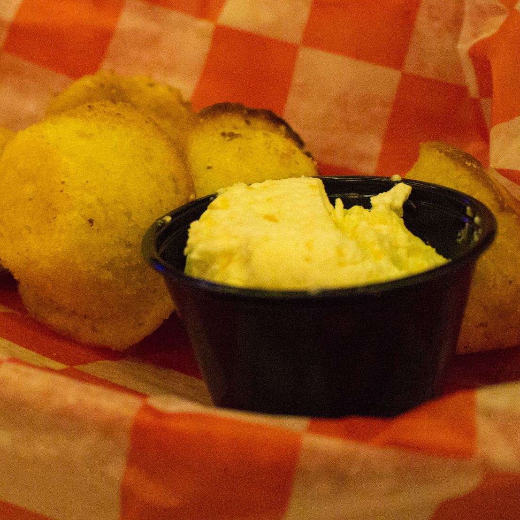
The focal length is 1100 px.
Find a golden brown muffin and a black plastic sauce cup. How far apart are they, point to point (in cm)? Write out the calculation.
Golden brown muffin: at (86, 218), depth ≈ 24.5 cm
Black plastic sauce cup: at (330, 324), depth ≈ 19.2 cm
Difference across the image ≈ 4.9 cm
Depth difference = 24.5 - 19.2 = 5.3 cm
Straight-line distance = √(difference across the image² + depth difference²) = √(4.9² + 5.3²) = 7.2 cm
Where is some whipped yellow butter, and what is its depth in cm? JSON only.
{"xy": [304, 238], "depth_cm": 20.1}
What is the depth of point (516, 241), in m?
0.238
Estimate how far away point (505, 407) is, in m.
0.184
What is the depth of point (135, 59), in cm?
32.0
